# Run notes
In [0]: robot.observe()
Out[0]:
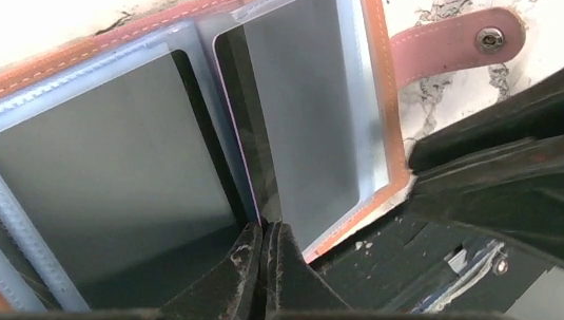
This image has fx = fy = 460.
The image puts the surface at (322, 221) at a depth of 170 mm.
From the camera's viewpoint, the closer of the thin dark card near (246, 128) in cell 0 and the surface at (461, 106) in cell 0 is the thin dark card near (246, 128) in cell 0.
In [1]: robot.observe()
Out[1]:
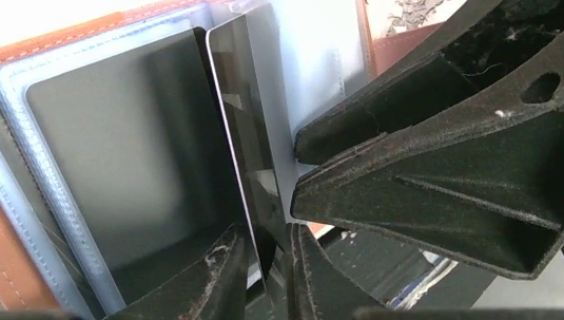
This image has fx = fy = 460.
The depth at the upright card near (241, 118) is 143 mm.
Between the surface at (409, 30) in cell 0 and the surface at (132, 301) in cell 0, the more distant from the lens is the surface at (409, 30) in cell 0.
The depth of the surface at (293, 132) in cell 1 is 166 mm.
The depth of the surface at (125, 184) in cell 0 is 121 mm.
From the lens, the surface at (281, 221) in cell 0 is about 154 mm away.
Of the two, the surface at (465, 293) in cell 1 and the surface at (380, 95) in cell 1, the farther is the surface at (465, 293) in cell 1.
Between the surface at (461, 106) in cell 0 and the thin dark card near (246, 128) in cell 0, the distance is 134 mm.
